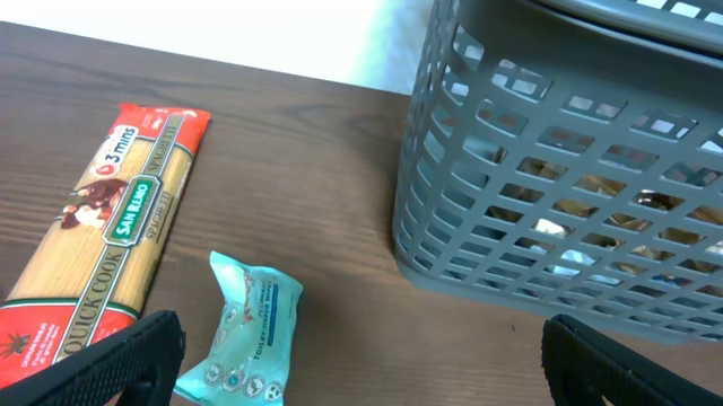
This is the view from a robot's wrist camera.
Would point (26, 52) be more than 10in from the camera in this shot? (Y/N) Y.
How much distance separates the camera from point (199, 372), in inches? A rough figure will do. 9in.
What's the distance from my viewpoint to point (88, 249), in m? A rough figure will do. 0.28m.
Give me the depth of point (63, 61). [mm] 473mm.
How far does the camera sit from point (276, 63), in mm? 551mm.
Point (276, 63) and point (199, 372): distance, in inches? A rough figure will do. 18in.
